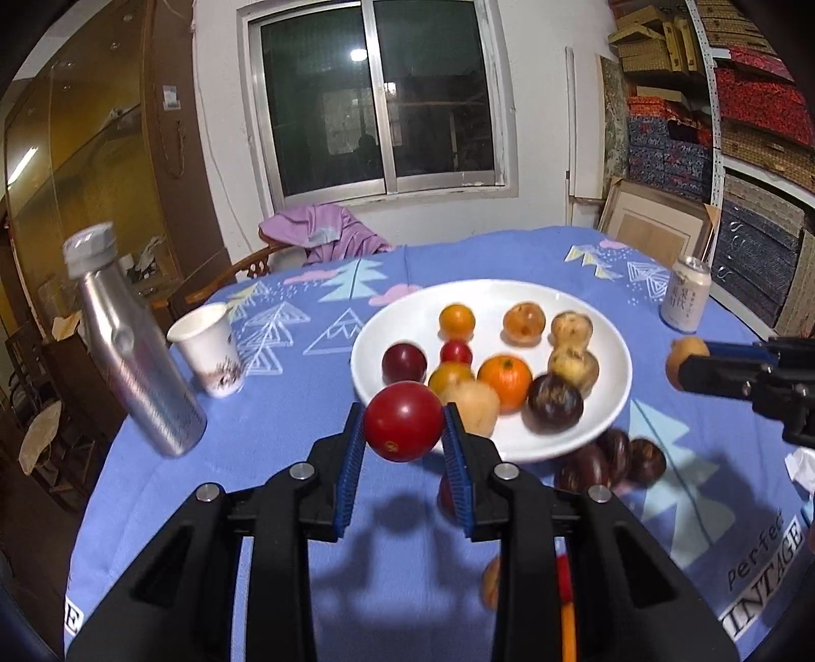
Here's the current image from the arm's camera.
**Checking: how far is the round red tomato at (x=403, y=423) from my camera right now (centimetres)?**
10.3 centimetres.

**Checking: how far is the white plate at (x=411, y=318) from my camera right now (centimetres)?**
34.7 centimetres.

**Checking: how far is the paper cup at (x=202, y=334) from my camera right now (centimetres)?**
25.6 centimetres.

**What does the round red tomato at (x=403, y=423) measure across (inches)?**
1.2 inches.

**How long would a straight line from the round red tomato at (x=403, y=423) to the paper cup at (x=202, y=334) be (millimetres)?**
247 millimetres.

